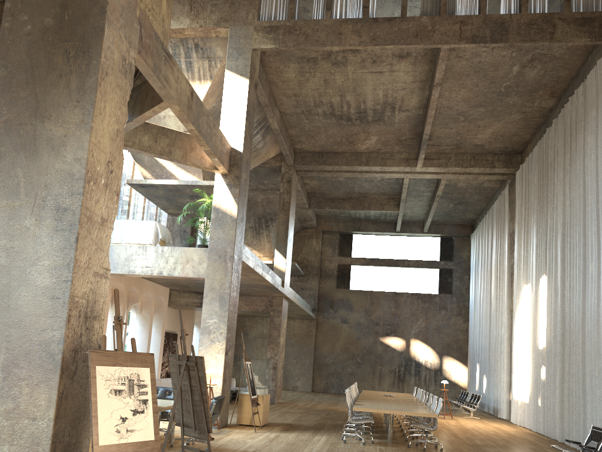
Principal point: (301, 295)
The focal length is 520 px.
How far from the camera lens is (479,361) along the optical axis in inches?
906

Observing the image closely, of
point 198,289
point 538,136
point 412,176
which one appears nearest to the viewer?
point 538,136

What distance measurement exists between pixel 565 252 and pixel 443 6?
259 inches

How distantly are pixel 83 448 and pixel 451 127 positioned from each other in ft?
50.1

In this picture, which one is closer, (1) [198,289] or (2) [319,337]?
(1) [198,289]

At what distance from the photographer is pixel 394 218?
27.2 meters

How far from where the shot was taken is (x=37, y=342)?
4510mm

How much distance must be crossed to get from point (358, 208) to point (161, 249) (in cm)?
1386

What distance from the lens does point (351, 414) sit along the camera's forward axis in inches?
425

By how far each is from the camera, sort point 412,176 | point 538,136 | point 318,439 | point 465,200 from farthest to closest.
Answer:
point 465,200
point 412,176
point 538,136
point 318,439

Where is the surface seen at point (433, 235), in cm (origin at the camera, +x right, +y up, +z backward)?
(708, 325, -2761)

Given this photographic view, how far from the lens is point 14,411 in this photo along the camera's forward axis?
14.6 feet

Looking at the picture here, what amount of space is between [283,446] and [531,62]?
11.1m

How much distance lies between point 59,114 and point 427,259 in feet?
174

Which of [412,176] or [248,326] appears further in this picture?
[248,326]

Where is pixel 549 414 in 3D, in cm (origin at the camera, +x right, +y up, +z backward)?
(644, -305, -1336)

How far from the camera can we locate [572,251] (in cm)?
1241

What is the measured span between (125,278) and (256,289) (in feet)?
13.9

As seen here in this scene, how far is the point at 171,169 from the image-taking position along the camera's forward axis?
14.7 meters

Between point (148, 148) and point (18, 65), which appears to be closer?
point (18, 65)

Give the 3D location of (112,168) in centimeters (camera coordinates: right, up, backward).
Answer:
(-186, 126, -511)

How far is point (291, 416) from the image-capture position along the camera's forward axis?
14.6 m

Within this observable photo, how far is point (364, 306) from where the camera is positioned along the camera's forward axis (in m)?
27.8
